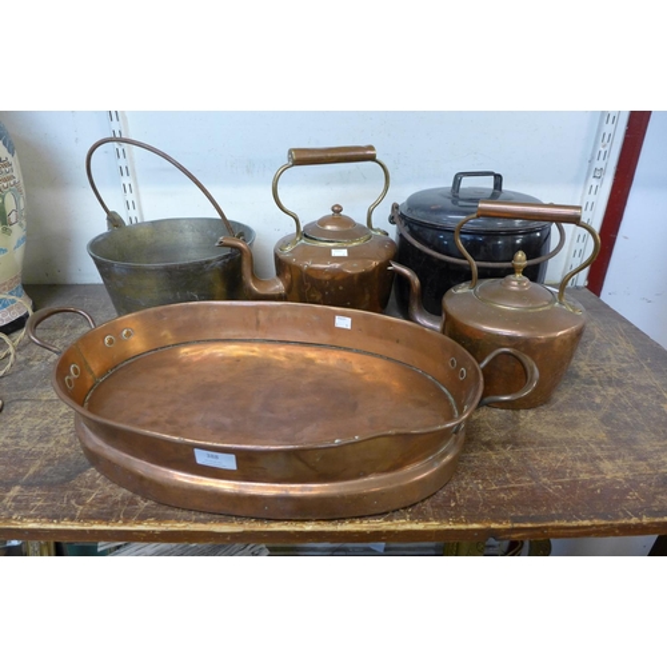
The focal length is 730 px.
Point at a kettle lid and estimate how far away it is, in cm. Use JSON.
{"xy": [515, 290], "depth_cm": 100.2}
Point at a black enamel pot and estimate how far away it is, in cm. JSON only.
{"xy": [476, 238], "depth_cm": 111.1}
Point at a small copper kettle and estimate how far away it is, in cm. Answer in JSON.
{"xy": [512, 310], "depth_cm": 98.6}
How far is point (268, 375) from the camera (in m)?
1.042
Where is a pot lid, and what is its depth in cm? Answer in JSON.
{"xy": [466, 206], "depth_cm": 113.2}
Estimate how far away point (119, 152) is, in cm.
128.8
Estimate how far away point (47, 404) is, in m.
1.018
